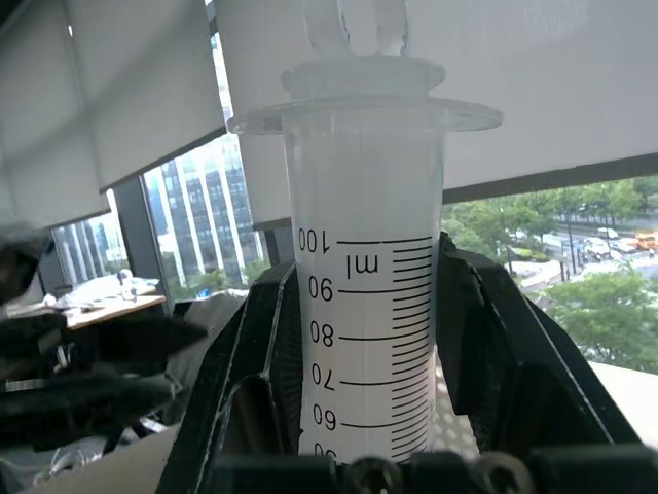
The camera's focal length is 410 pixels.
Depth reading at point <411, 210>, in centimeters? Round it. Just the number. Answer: 8
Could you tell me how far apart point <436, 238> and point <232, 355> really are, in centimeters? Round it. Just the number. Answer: 5
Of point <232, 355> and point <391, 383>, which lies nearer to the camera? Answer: point <232, 355>
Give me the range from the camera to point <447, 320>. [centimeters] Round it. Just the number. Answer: 9
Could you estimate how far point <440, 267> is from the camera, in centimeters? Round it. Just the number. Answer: 9
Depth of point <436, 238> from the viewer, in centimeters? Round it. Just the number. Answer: 9
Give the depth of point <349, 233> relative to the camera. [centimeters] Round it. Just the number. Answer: 8
